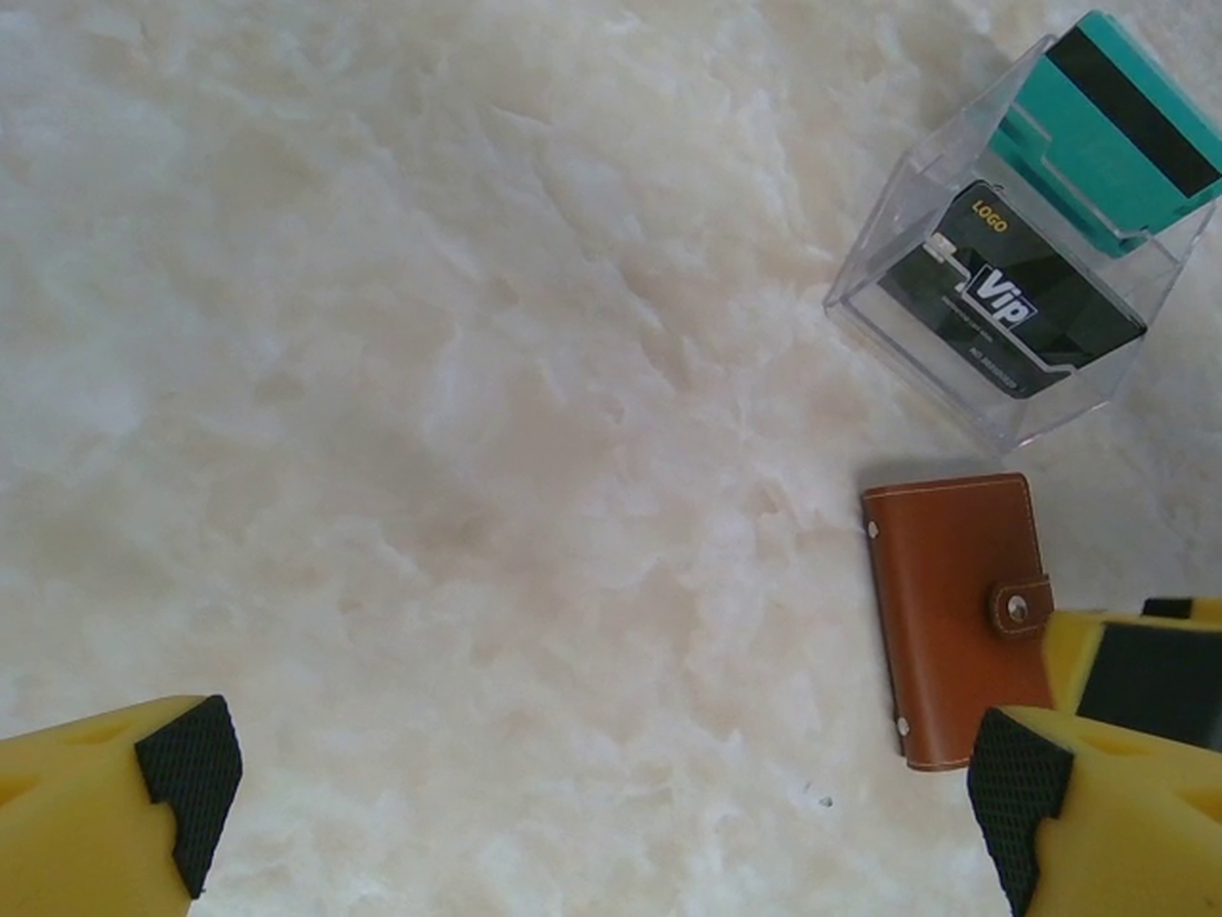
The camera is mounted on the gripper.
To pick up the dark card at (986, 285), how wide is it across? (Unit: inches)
around 2.1 in
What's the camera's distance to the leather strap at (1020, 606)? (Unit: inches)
around 11.2 in
